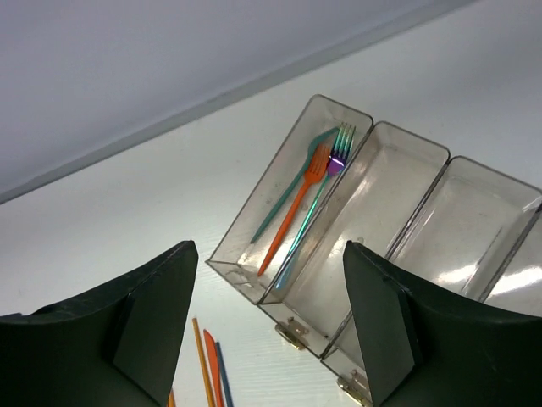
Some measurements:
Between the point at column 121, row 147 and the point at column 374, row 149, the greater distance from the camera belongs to the point at column 121, row 147.
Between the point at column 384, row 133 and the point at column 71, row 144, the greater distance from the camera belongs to the point at column 71, row 144.
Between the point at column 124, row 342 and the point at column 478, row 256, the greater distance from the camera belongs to the point at column 478, row 256.
